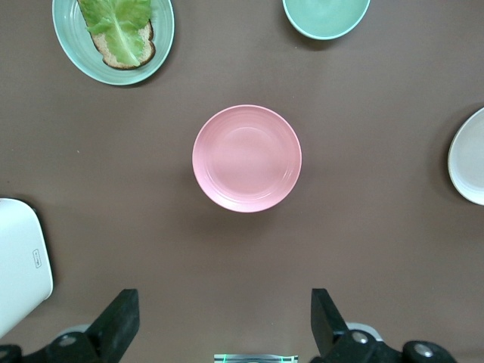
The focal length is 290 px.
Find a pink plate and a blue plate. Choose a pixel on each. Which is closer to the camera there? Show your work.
Pink plate: at (246, 160), depth ≈ 55.7 cm
Blue plate: at (69, 24), depth ≈ 49.1 cm
Depths: 49.1 < 55.7
Closer to the camera: blue plate
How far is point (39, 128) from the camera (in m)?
0.548
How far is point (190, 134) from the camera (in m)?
0.547
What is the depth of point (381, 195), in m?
0.570
